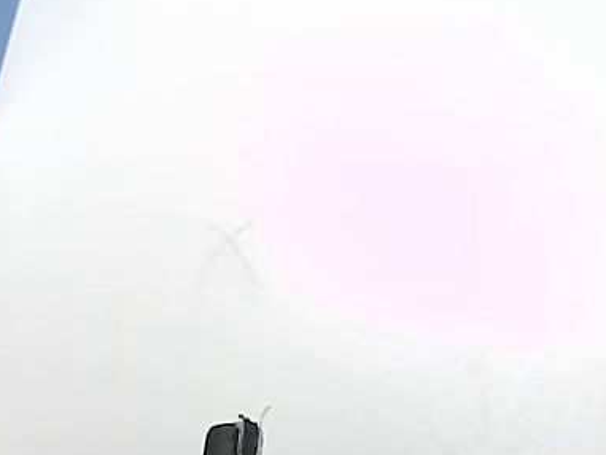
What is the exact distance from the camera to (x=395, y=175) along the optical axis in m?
0.24

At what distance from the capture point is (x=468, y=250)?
232 millimetres

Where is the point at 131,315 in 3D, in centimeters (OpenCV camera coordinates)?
(-3.6, 1.8, 22.5)

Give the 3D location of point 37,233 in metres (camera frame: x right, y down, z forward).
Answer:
(-0.058, 0.001, 0.233)

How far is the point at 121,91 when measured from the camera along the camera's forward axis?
250mm

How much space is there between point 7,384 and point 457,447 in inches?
3.66

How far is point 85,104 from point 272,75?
1.74 inches

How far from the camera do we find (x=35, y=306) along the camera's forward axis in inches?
8.89

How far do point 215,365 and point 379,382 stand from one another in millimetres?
33

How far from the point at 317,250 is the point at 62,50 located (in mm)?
81

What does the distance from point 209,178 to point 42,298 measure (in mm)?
45

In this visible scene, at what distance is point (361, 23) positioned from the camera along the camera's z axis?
0.26 meters

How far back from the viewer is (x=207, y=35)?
25.7cm

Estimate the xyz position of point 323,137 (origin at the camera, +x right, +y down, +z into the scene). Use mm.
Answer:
(5, -20, 244)

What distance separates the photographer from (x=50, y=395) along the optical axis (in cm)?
21.7

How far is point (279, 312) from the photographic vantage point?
0.23 meters

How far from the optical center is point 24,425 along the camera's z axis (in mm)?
214
